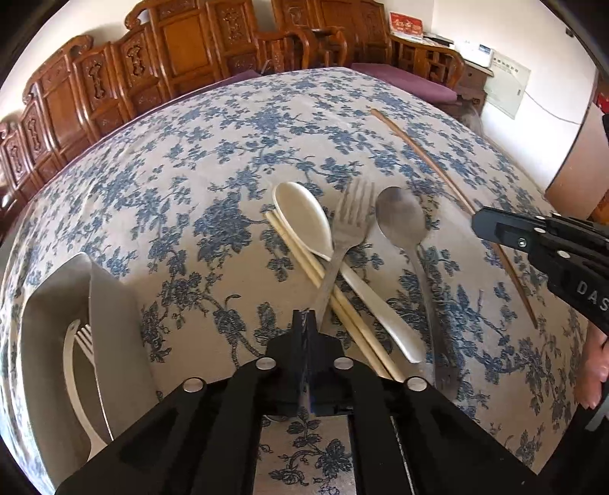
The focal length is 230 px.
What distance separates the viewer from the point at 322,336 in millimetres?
98

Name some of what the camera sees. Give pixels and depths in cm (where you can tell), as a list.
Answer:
- desk (235, 125): 28.3 cm
- white spoon (304, 221): 17.0 cm
- white fork (85, 339)
- grey tray (115, 313): 11.0 cm
- metal fork (351, 224): 17.6 cm
- metal spoon (399, 216): 16.7 cm

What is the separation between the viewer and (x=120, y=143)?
319 millimetres

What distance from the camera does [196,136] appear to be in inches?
10.87

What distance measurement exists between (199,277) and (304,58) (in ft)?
2.316

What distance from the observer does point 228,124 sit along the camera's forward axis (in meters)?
0.287

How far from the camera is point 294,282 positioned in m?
0.154

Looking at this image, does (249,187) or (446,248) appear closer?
(446,248)

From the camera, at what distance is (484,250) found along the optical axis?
16.1 centimetres

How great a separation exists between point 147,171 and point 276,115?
0.643 feet

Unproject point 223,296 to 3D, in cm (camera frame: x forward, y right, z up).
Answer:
(14.9, -5.4, -2.5)

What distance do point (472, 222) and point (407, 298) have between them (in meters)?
0.068

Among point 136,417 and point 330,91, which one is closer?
point 136,417

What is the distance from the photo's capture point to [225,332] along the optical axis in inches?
5.37

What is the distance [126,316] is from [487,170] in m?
0.414

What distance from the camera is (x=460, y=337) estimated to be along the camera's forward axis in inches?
4.94

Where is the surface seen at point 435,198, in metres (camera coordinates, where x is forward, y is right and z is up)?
(0.192, 0.125, 0.057)

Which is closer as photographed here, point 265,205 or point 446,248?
point 446,248
